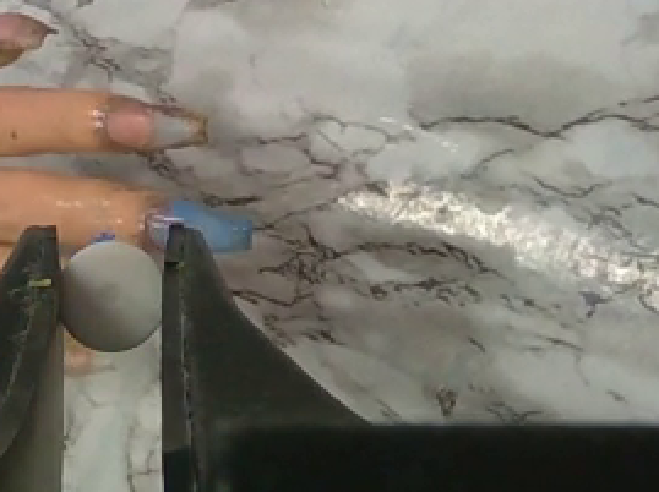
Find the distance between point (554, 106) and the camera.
approximately 9.7 inches
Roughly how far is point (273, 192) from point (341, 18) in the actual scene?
approximately 2.2 inches
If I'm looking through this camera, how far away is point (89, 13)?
approximately 13.4 inches
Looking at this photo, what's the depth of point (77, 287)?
approximately 5.3 inches
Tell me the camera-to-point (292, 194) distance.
approximately 11.1 inches
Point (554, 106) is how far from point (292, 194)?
approximately 3.0 inches
